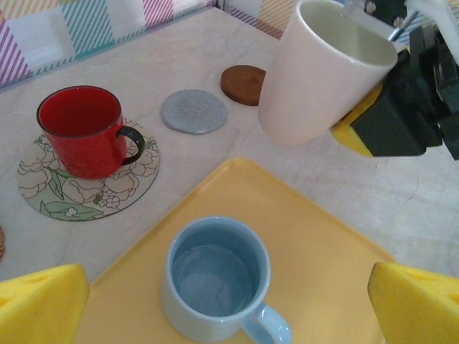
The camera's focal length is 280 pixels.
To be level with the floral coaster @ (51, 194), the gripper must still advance 0.23m.
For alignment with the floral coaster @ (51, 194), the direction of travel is left.
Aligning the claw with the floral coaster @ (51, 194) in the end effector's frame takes 0.22m to the left and 0.10m down.
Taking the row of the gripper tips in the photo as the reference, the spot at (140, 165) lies above it.
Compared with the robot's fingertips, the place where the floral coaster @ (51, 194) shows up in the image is higher.
